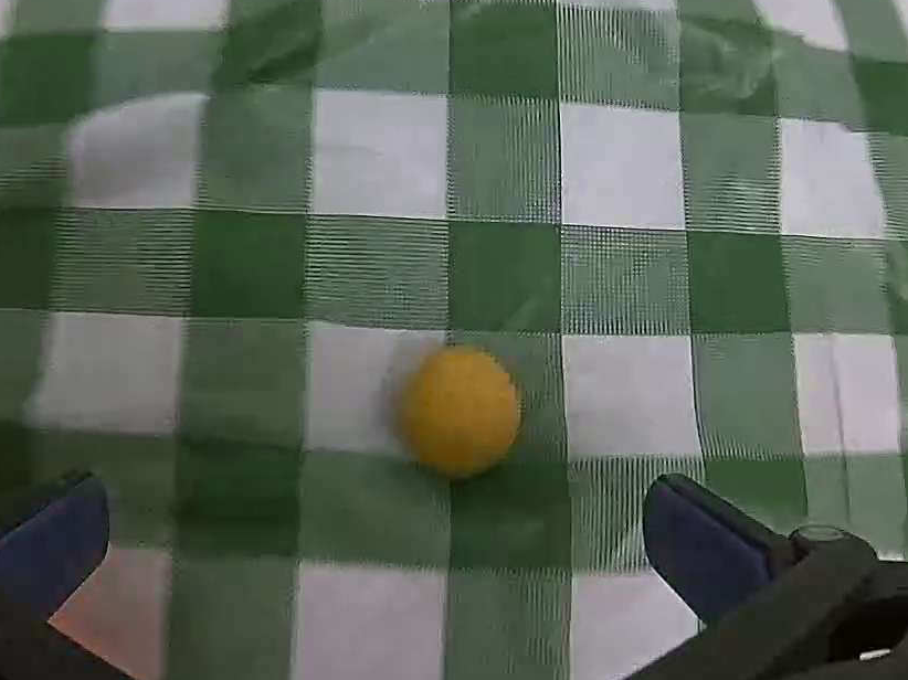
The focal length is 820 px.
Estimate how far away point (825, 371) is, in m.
0.191
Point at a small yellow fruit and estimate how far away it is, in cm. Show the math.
Location: (461, 411)
Endpoints: (412, 366), (505, 459)
Size in pixels = √((505 - 412)² + (459 - 366)²) = 132 px
Physical size ≈ 2.9 cm
Depth = focal length × physical size / size in pixels = 820 × 2.9 / 132 = 18.0 cm
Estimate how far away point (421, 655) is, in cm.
17.2
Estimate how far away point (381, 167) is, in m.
0.203
